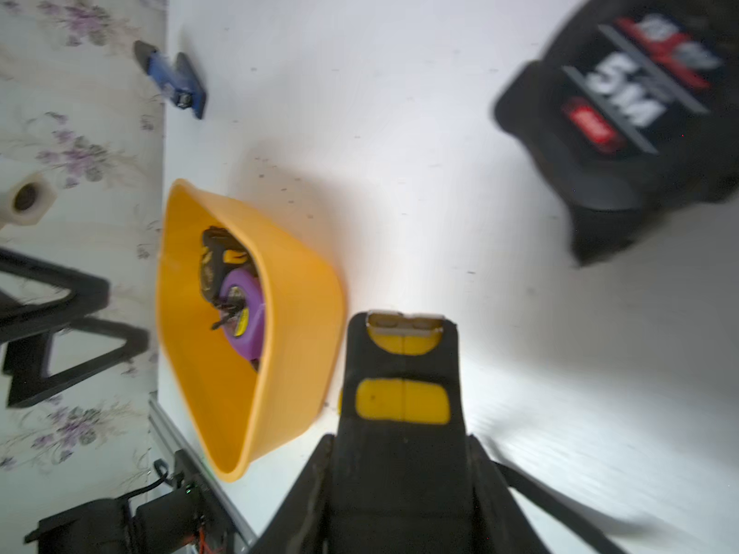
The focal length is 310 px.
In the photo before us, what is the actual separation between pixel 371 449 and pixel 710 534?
0.128m

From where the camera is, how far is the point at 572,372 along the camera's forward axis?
127 millimetres

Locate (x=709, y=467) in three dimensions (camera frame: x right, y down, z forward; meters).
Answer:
(0.116, 0.061, 0.097)

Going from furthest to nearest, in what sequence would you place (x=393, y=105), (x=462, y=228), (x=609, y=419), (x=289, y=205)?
(x=289, y=205), (x=393, y=105), (x=462, y=228), (x=609, y=419)

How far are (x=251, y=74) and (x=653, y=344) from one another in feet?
1.312

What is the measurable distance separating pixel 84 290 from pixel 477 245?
21.5cm

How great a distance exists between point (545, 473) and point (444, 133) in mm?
167

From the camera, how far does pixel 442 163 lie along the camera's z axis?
0.566 feet

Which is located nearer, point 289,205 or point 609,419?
point 609,419

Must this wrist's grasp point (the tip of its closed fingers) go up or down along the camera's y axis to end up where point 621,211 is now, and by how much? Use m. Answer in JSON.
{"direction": "up", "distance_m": 0.068}

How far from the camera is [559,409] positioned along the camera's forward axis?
0.130 meters

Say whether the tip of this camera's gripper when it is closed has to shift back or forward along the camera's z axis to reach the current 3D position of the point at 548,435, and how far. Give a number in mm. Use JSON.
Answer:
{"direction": "forward", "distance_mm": 38}

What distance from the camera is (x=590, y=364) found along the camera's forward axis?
0.399ft

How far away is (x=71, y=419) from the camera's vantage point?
0.582 metres

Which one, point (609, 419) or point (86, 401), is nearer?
point (609, 419)

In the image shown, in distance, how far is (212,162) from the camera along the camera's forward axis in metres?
0.419

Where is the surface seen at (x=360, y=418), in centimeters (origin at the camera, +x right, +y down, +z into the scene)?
(-0.2, 3.0, 7.2)

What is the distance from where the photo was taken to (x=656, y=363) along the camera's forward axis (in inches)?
4.21

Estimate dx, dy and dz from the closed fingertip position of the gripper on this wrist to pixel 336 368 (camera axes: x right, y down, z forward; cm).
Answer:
(-3.2, 1.4, 14.1)

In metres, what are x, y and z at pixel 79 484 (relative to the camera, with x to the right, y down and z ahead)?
(-0.512, 0.343, 0.593)

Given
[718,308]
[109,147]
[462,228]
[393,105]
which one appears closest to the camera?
[718,308]

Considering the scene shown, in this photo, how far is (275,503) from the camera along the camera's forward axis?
0.991 ft

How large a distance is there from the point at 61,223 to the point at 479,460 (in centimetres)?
72.8

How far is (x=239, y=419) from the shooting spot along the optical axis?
0.259 metres

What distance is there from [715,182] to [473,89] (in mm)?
115

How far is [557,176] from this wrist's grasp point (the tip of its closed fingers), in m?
0.098

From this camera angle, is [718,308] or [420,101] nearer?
[718,308]
